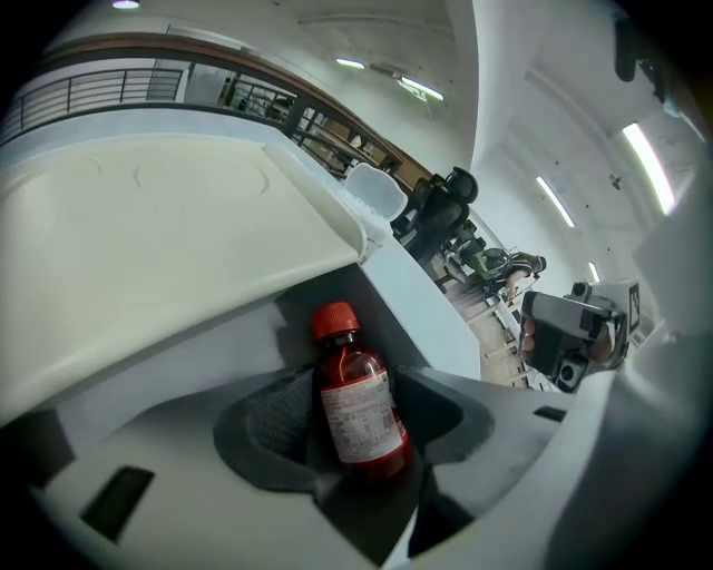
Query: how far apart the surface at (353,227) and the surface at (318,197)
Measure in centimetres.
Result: Around 3.3 centimetres.
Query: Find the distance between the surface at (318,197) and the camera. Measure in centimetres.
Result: Roughly 10.1 centimetres.
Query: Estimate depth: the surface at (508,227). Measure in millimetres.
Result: The camera is 3357 millimetres from the surface at (508,227).
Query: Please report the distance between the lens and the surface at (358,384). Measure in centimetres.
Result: Close to 7.3 centimetres.
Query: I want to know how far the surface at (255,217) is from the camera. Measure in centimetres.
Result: It's about 7.1 centimetres away.
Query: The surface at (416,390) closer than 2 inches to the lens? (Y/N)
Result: N.
